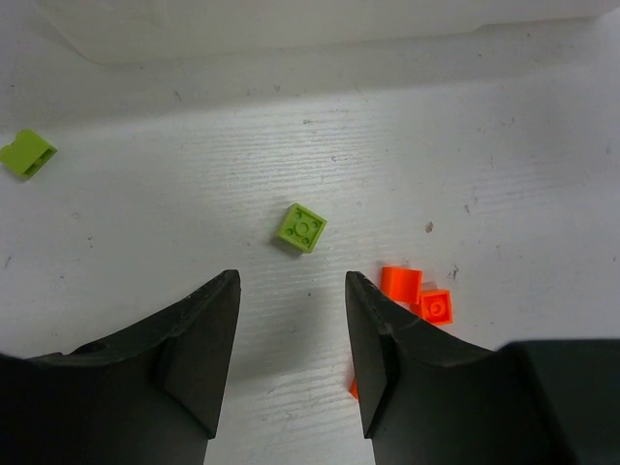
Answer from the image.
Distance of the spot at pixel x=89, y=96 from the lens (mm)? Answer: It's about 151 mm away.
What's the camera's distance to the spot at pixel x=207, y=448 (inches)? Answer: It's about 4.1 in away.
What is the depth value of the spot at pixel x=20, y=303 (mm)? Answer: 142 mm from the camera.
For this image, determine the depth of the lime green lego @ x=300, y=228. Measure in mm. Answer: Estimated at 162 mm.
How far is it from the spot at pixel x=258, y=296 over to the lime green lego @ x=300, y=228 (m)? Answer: About 0.035 m.
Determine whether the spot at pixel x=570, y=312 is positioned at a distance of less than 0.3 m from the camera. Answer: yep
